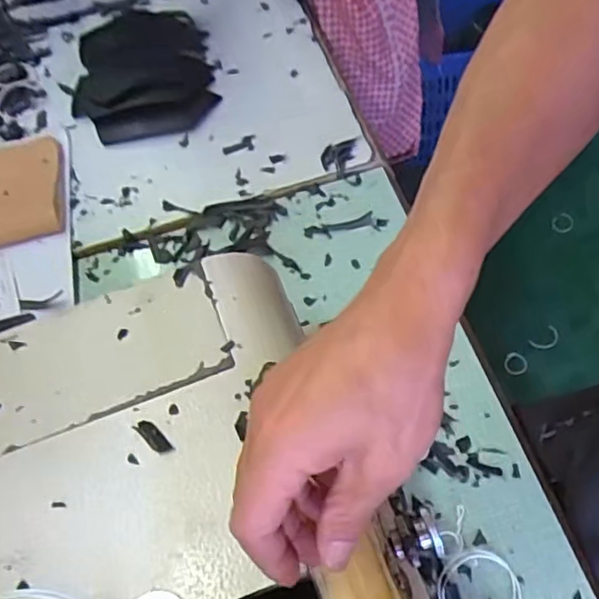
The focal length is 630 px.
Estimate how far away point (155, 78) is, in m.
0.831
